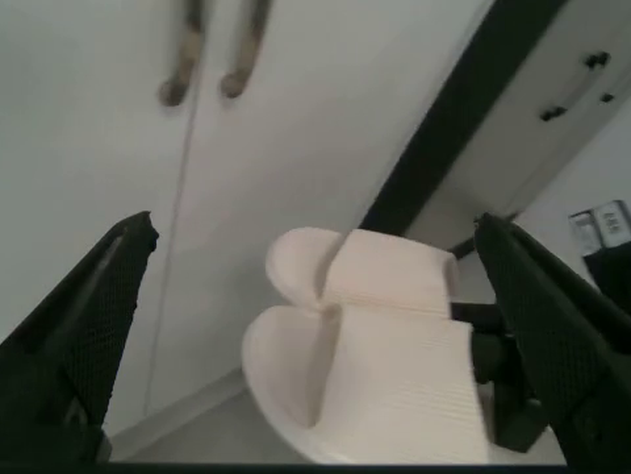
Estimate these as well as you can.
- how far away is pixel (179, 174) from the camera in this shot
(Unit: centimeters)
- Estimated at 24.9 cm.
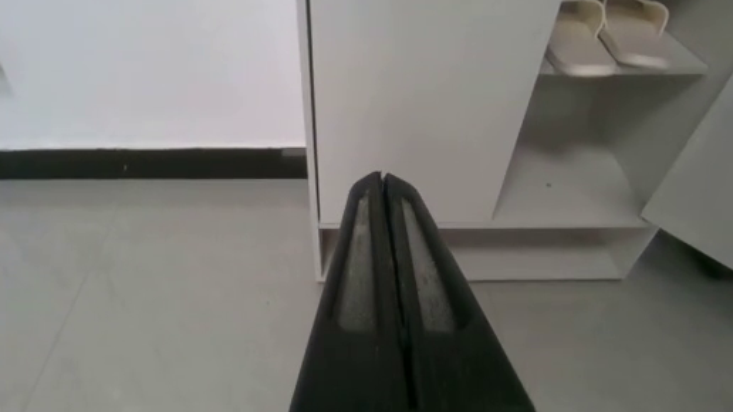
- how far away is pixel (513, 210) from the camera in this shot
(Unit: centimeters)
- Estimated at 65.3 cm.
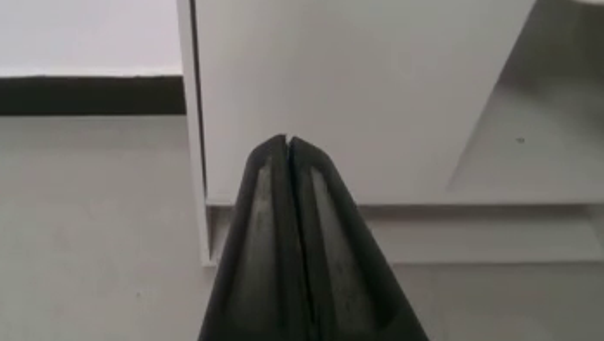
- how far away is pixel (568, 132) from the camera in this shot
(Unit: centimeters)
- Estimated at 62.9 cm.
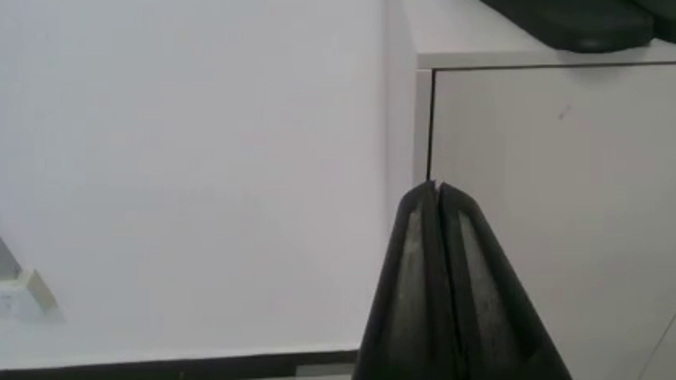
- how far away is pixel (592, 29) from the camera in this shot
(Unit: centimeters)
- Estimated at 27.1 cm.
